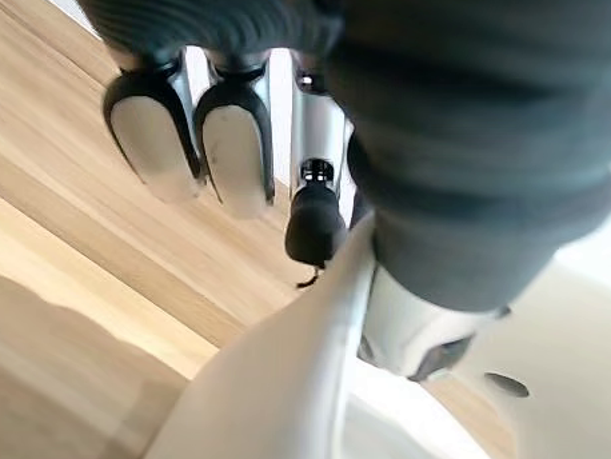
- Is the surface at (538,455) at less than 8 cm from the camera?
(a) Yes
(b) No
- (b)
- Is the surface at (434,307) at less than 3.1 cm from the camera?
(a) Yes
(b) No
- (b)
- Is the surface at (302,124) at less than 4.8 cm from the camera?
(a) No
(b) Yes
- (a)
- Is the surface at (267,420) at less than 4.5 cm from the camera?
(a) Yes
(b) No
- (b)
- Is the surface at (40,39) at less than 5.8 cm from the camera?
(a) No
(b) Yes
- (a)
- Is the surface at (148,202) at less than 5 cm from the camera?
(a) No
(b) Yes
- (a)
